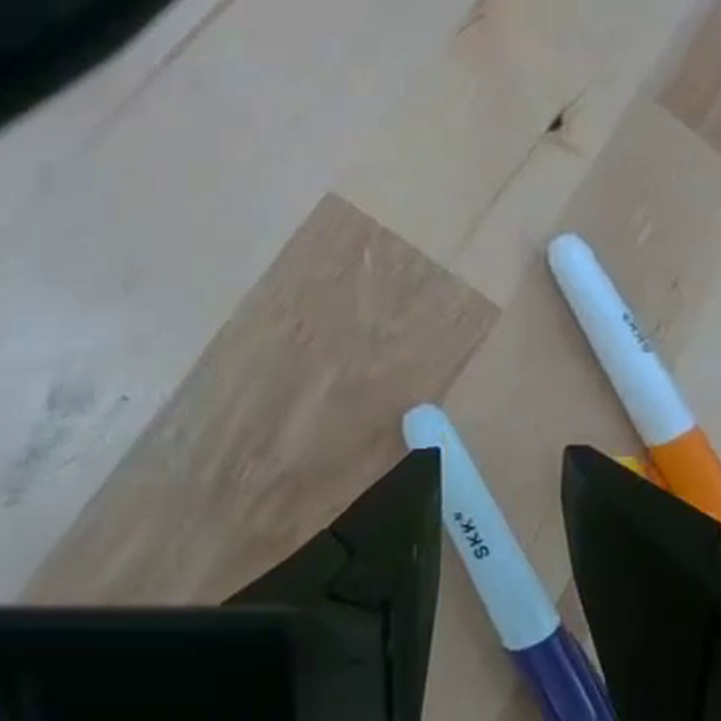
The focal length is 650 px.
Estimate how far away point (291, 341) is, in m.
0.133
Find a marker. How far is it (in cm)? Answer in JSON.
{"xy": [549, 657], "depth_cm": 12.6}
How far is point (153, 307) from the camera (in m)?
0.127
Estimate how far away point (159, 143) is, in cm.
13.2
